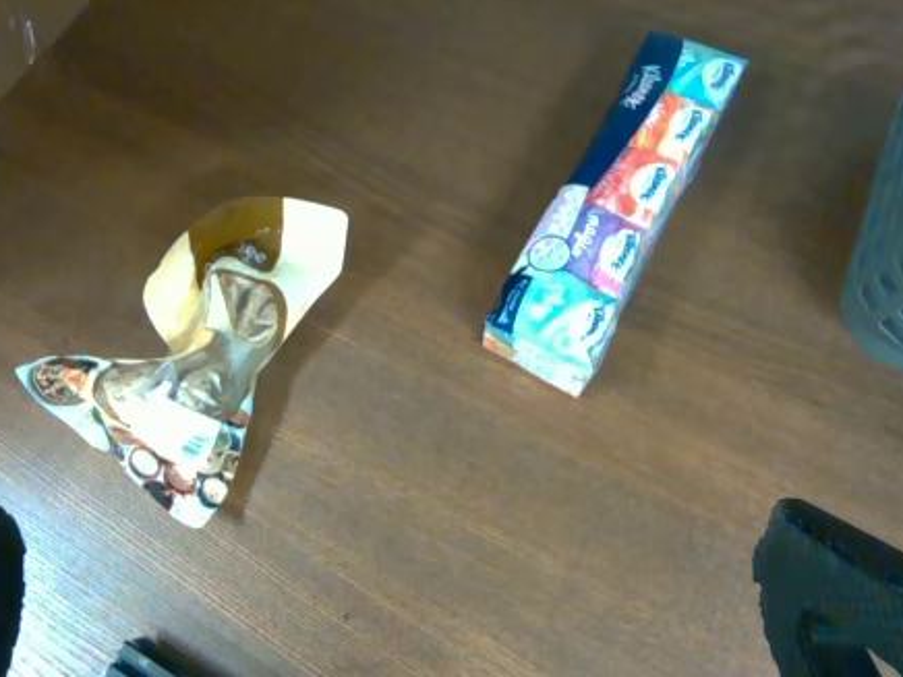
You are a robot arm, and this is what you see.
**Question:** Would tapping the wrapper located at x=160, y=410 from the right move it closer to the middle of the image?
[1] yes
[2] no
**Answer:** [2]

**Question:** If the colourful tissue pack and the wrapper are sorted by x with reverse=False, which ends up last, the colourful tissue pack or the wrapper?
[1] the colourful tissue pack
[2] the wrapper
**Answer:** [1]

